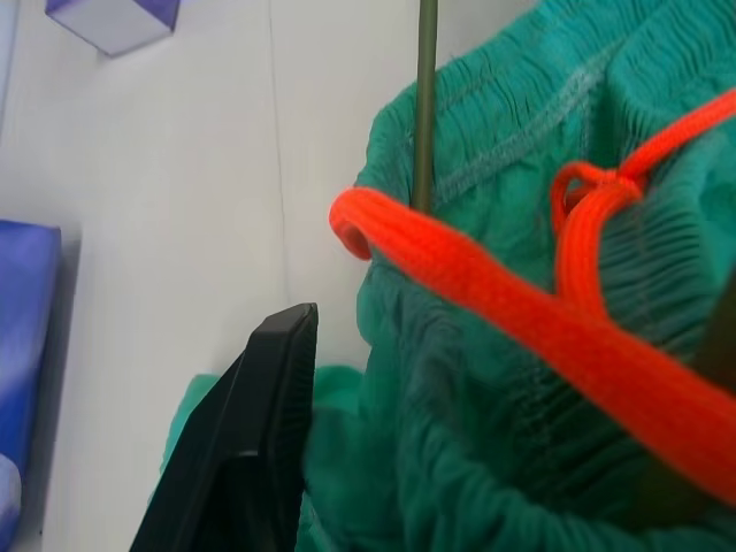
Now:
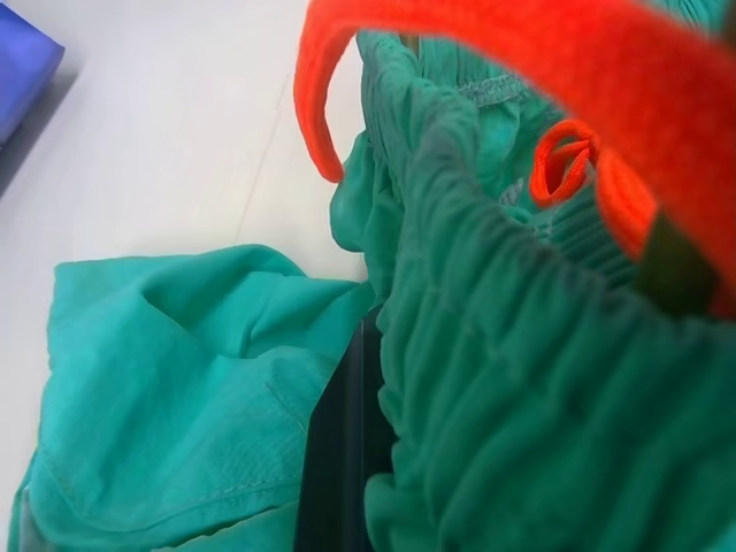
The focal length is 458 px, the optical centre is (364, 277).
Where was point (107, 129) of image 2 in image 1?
[125, 291]
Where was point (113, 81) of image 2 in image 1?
[111, 236]
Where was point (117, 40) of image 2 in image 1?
[99, 189]
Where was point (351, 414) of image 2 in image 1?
on the gripper
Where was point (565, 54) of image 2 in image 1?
moved
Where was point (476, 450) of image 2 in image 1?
out of view
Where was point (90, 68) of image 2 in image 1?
[86, 227]
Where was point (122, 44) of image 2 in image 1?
[105, 192]
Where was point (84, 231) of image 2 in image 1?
[144, 409]
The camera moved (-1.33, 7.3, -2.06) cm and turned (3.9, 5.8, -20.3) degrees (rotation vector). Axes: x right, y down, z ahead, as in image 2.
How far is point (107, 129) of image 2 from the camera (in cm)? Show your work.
Same point in image 1: (125, 291)
Lens distortion: small
With the camera's turn undone = (125, 291) rotated by (-3.9, -5.8, 20.3) degrees = (69, 226)
Disparity in y = 226 - 129 = 97 px
Pixels from centre = 226 - 277 = -51 px
Depth = (focal length * move down - pixels from centre * move ahead) / disparity = (458 * 7.3 - (-51) * (-2.06)) / 97 = (3343.4 - 105.06) / 97 = 3238.34 / 97 = 33.4 cm
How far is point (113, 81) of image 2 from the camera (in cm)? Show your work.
Same point in image 1: (111, 236)
Lens distortion: small
With the camera's turn undone = (111, 236) rotated by (-3.9, -5.8, 20.3) degrees = (78, 167)
Disparity in y = 167 - 81 = 86 px
Pixels from centre = 167 - 277 = -110 px
Depth = (focal length * move down - pixels from centre * move ahead) / disparity = (458 * 7.3 - (-110) * (-2.06)) / 86 = (3343.4 - 226.6) / 86 = 3116.8 / 86 = 36.2 cm
